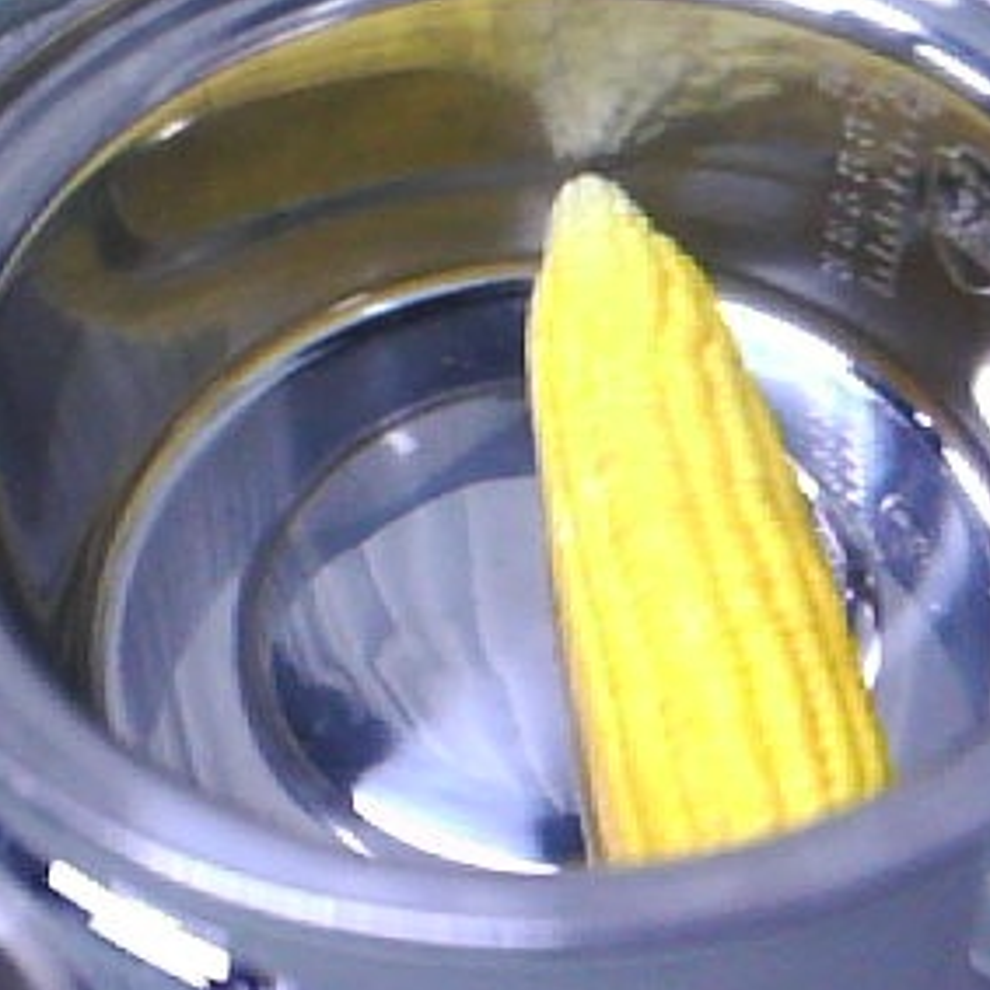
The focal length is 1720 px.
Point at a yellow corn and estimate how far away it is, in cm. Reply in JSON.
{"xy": [725, 725], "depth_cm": 27.2}
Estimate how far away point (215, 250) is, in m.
0.36
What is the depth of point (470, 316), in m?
0.40
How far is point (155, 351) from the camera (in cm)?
35.7
